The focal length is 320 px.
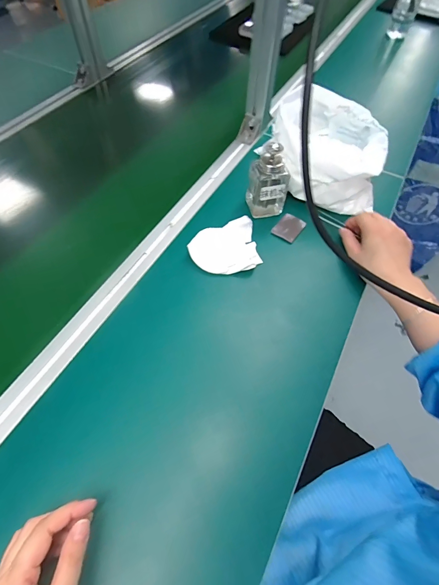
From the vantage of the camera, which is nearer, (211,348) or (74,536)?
(74,536)

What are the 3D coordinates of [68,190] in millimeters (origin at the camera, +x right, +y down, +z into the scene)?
(-500, -340, 1071)

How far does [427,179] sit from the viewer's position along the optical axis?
1.056 metres

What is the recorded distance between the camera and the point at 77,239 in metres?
1.089

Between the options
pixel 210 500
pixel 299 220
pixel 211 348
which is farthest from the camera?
pixel 299 220

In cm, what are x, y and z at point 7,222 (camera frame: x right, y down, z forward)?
(-63.3, -20.9, 96.4)

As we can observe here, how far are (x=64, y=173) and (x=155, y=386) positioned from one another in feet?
2.941

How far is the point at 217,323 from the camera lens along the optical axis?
1.586 feet

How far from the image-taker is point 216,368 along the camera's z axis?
1.526ft

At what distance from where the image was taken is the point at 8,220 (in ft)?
3.152

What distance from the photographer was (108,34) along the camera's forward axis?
1.514 metres

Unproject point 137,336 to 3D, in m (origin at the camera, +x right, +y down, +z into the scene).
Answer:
(-0.116, 0.063, 0.456)

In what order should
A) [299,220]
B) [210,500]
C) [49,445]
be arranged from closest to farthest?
1. [49,445]
2. [210,500]
3. [299,220]

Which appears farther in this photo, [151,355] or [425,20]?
[425,20]

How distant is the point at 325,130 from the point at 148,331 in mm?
476

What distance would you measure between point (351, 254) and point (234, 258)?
176mm

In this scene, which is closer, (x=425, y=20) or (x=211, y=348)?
(x=211, y=348)

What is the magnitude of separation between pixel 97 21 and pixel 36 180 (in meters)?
1.021

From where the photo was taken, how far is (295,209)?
21.86 inches

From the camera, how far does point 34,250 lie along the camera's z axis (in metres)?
1.047

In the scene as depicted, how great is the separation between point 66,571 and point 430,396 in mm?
414

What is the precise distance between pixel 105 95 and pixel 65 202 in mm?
411

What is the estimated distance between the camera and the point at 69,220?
3.584 ft
